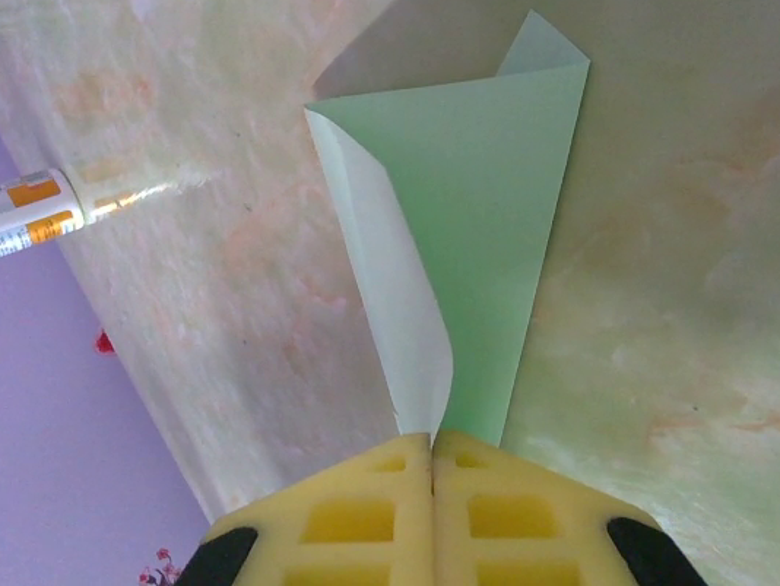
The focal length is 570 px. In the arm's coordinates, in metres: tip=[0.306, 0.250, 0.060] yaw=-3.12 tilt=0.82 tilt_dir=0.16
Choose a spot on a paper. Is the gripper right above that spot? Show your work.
Paper: at (490, 221)
Spot straight below the gripper: (588, 328)
Offset right in the picture ~ -0.019 m
Offset up in the picture ~ 0.022 m
Picture right, in the arm's axes = (cos(yaw), sin(yaw)) = (cos(-3.12), sin(-3.12)) = (-1.000, -0.022)
Picture up, in the arm's axes = (-sin(yaw), cos(yaw)) = (0.022, -1.000)
Move = offset right * picture right + offset up * picture up = -0.019 * (-1.000, -0.022) + 0.022 * (0.022, -1.000) = (0.019, -0.022) m
Goal = tip + move = (0.306, 0.250) + (0.019, -0.022) = (0.325, 0.228) m
Distance to move = sqrt(0.019**2 + (-0.022)**2) = 0.029 m
Lined up (within 0.02 m)? 0.029 >= 0.02, so no
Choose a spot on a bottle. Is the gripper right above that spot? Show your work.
Bottle: at (15, 218)
Spot straight below the gripper: (588, 328)
Offset right in the picture ~ -0.419 m
Offset up in the picture ~ -0.110 m (measured parallel to the ground, though from here the point appears above the landing spot)
Picture right, in the arm's axes = (cos(yaw), sin(yaw)) = (cos(-3.12), sin(-3.12)) = (-1.000, -0.022)
Picture up, in the arm's axes = (-sin(yaw), cos(yaw)) = (0.022, -1.000)
Move = offset right * picture right + offset up * picture up = -0.419 * (-1.000, -0.022) + (-0.110) * (0.022, -1.000) = (0.417, 0.119) m
Goal = tip + move = (0.306, 0.250) + (0.417, 0.119) = (0.723, 0.369) m
Distance to move = sqrt(0.417**2 + 0.119**2) = 0.434 m
Lined up (within 0.02 m)? 0.434 >= 0.02, so no
